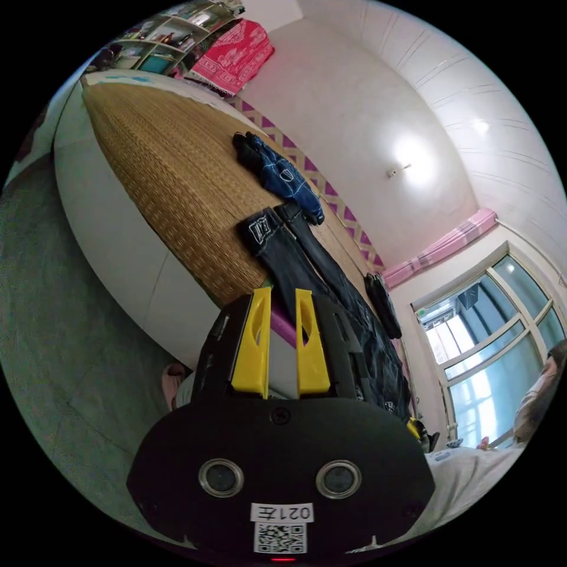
Is pixel [332, 196] more in the foreground than pixel [331, 243]?
1. No 2. Yes
1. No
So how far away from us is pixel [377, 257] in this picture?
1. 2.55 m 2. 5.28 m 3. 1.23 m
1. 2.55 m
Pixel [240, 193] — depth?
1. 0.61 m 2. 0.32 m
2. 0.32 m
From where this photo was taken, how far away is pixel [390, 217]?
1. 4.79 m 2. 3.19 m 3. 2.13 m
3. 2.13 m
